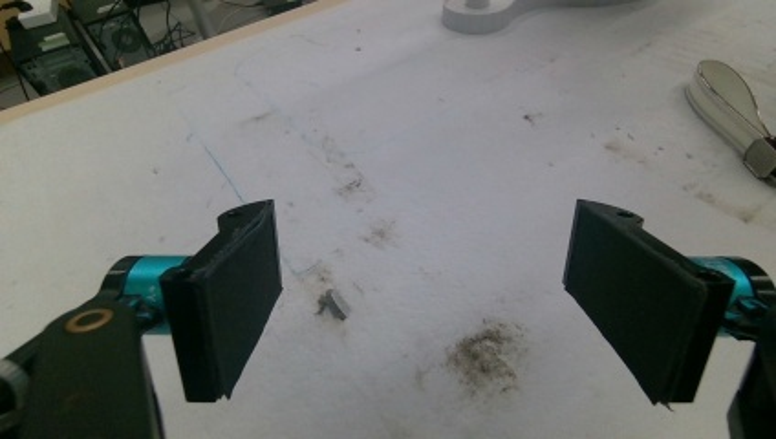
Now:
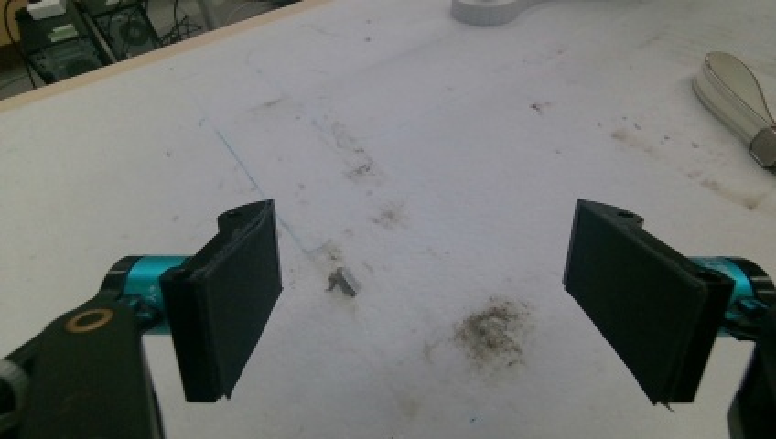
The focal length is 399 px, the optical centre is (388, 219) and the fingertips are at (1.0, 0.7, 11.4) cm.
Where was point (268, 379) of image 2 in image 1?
[256, 410]
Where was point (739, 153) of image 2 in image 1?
[733, 164]
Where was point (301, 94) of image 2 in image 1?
[290, 107]
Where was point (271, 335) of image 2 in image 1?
[260, 362]
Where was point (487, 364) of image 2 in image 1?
[481, 391]
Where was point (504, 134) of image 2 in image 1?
[496, 147]
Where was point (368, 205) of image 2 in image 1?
[359, 223]
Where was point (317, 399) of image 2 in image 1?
[306, 431]
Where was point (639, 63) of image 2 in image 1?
[632, 70]
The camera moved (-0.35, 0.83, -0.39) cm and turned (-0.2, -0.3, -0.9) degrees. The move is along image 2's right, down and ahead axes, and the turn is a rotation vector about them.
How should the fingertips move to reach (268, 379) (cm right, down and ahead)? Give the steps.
Match in image 1: (256, 410)
Lens distortion: small
Without the rotation = (256, 410) rotated by (0.2, 0.3, 0.9) degrees = (256, 406)
Shift in y = 406 - 379 = 27 px
Pixels from centre = 406 - 219 = 187 px
Depth = (focal length · move down - pixels from centre · move ahead) / shift = (399 · 0.83 - 187 · (-0.39)) / 27 = (331.17 - (-72.93)) / 27 = 404.1 / 27 = 15.0 cm
Right of the camera = (x - centre x) · depth / focal length = (268 - 388) · 15.0 / 399 = -4.5 cm
Down from the camera = (y - centre y) · depth / focal length = (379 - 219) · 15.0 / 399 = 6.0 cm
Offset = (right, down, depth) - fingertips = (-4.5, 6.0, 15.0) - (1.0, 0.7, 11.4) = (-5.5, 5.3, 3.6) cm
If I closed now, would that point be between the fingertips? no
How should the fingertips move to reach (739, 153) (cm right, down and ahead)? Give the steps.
Match in image 1: (733, 164)
Lens distortion: small
Without the rotation = (733, 164) rotated by (0.2, 0.3, 0.9) degrees = (738, 168)
Shift in y = 168 - 153 = 15 px
Pixels from centre = 168 - 219 = -51 px
Depth = (focal length · move down - pixels from centre · move ahead) / shift = (399 · 0.83 - (-51) · (-0.39)) / 15 = (331.17 - 19.89) / 15 = 311.28 / 15 = 20.8 cm
Right of the camera ≈ 18.5 cm
Down from the camera ≈ -3.5 cm
Offset = (right, down, depth) - fingertips = (18.5, -3.5, 20.8) - (1.0, 0.7, 11.4) = (17.5, -4.2, 9.4) cm
If I closed now, would that point be between the fingertips? no
